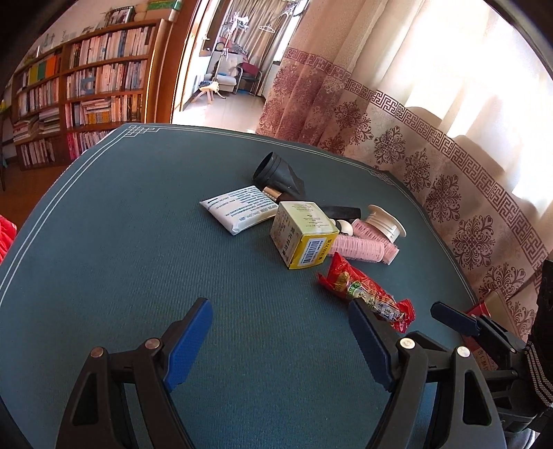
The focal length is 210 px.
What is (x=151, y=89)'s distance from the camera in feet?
3.138

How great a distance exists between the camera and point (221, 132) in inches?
16.40

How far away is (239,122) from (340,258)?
2.767 meters

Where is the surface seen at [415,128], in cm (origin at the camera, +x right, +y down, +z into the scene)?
(41.0, -34.6, 47.5)

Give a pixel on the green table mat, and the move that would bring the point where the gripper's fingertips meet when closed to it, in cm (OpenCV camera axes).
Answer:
(138, 242), offset (-13.4, -3.5, 3.9)

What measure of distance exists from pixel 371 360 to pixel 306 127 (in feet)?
2.552

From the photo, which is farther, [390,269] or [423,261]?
[423,261]

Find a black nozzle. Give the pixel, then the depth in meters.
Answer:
[277,173], 0.268 meters

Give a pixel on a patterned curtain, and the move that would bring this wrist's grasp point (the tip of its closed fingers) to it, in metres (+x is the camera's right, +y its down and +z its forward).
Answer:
(432, 155), offset (0.392, -0.257, 0.276)

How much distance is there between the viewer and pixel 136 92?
89.0 centimetres

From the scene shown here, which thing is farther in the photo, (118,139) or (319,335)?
(118,139)

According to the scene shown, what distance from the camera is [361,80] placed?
0.554 meters

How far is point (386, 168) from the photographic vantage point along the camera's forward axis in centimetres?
60.6

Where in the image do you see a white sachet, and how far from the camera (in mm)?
[238,212], 215 mm

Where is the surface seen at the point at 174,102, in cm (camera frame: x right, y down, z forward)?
(-80.0, -105.9, 119.8)

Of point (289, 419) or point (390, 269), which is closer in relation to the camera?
point (289, 419)

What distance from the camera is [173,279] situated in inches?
6.24

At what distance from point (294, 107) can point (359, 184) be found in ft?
1.429

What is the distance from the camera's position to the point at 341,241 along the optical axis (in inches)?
8.70

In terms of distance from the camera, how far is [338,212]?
259 millimetres

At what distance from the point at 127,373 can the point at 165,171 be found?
278 millimetres
